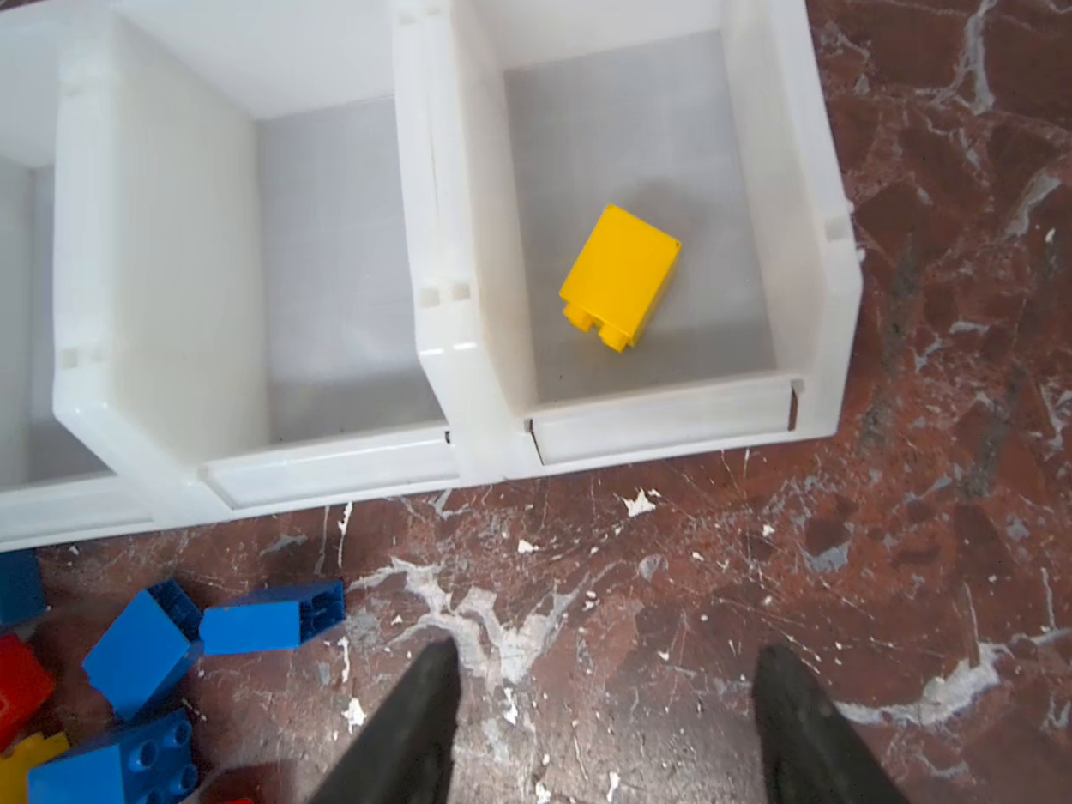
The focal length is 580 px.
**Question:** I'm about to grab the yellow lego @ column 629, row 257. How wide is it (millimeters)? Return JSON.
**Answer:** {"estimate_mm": 33}

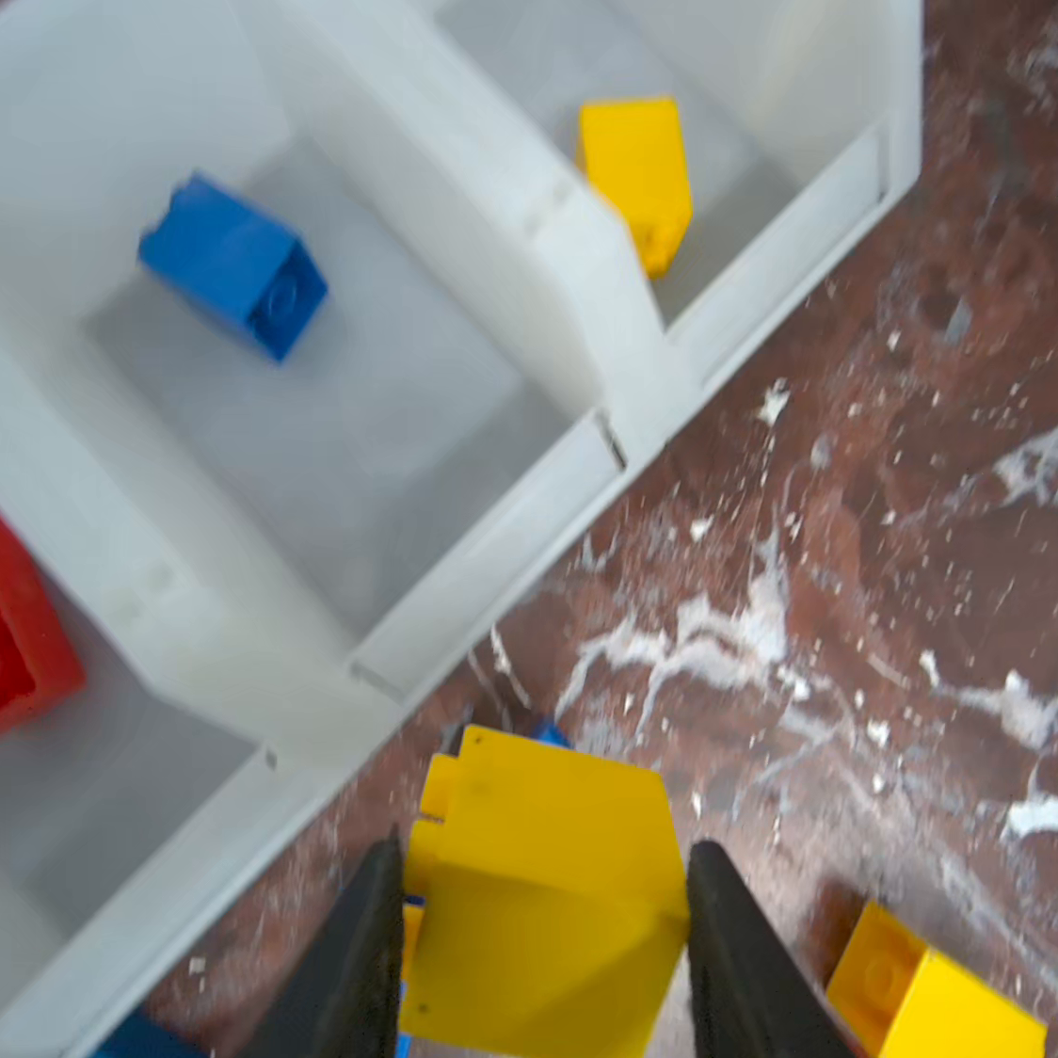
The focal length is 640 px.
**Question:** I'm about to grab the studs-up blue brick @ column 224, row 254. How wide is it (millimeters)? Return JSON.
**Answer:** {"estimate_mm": 33}

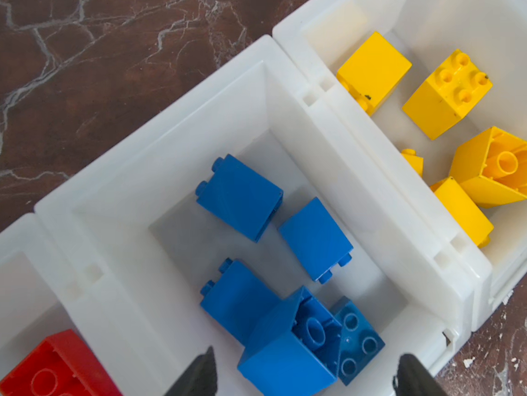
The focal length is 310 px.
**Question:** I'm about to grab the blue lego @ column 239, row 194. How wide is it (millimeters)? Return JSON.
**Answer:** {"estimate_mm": 40}

